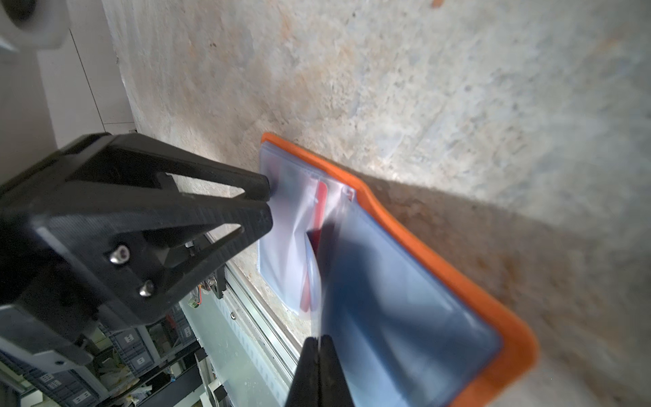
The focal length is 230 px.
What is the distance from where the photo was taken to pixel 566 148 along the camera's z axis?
0.055m

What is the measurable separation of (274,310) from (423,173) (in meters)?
0.185

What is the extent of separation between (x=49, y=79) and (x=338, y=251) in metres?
0.575

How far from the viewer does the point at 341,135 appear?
101 millimetres

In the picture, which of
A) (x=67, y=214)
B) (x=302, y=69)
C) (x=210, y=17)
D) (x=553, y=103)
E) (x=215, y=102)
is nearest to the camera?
(x=553, y=103)

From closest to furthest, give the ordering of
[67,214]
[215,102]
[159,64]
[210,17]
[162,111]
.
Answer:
[67,214], [210,17], [215,102], [159,64], [162,111]

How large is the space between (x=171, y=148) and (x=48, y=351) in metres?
0.095

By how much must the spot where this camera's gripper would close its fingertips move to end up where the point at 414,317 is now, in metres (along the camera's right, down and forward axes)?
(0.035, -0.020, -0.018)

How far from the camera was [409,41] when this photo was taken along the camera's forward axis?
0.072 metres

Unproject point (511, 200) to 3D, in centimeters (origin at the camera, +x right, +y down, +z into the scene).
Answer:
(5.7, -0.5, 6.5)

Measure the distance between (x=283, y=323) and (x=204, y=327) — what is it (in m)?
0.398

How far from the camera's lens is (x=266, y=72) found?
0.407ft

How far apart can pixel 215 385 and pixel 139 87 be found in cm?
70.0

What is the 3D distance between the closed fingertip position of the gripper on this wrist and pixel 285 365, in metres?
0.165

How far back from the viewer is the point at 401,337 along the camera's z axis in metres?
0.082

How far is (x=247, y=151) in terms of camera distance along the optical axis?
163mm

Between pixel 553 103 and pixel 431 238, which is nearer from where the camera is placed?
pixel 553 103

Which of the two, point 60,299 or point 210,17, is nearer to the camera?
point 60,299

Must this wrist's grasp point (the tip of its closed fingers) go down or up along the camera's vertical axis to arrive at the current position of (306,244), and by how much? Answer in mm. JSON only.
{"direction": "up", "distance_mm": 38}

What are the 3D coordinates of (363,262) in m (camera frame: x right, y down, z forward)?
(0.020, 0.016, 0.092)

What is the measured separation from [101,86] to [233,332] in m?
0.475

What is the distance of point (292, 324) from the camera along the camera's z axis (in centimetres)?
19.6

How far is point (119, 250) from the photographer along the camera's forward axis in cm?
8.9

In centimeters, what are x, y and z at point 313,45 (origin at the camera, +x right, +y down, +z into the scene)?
(0.0, -7.0, 9.7)

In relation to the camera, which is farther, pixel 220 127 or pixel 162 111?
pixel 162 111

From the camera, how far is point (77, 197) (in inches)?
3.17

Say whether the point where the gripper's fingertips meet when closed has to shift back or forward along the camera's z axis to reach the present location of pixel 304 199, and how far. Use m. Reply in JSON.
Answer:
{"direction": "forward", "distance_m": 0.026}
